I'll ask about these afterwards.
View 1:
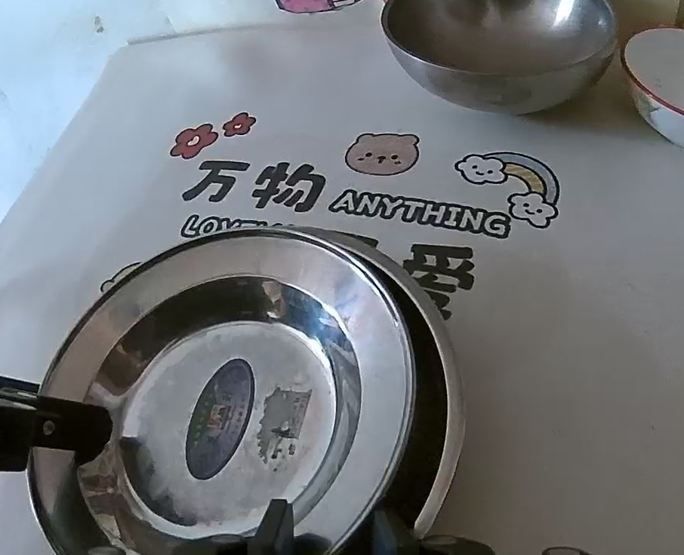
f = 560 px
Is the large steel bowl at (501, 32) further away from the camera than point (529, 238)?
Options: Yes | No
Yes
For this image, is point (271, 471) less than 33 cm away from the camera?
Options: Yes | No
Yes
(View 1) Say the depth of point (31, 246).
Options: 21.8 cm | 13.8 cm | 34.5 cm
34.5 cm
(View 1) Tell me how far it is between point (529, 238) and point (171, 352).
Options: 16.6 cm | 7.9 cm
16.6 cm
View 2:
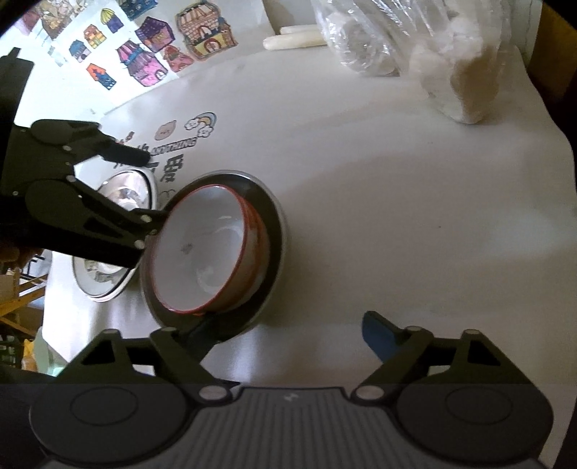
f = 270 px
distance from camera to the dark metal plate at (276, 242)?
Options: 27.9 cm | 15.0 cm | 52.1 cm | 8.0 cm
15.0 cm
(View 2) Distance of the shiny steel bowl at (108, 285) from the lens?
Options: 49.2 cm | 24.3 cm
24.3 cm
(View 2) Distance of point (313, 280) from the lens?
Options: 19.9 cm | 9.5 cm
19.9 cm
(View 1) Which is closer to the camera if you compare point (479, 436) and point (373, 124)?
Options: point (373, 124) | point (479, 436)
point (479, 436)
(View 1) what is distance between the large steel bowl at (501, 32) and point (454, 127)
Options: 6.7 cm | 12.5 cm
6.7 cm
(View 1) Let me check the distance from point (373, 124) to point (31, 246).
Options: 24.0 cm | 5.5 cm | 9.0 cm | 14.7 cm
24.0 cm
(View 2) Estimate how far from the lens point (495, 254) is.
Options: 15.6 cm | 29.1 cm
15.6 cm
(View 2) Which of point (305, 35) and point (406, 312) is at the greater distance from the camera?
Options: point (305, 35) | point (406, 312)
point (305, 35)
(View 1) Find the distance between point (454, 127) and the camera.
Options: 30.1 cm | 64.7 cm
30.1 cm
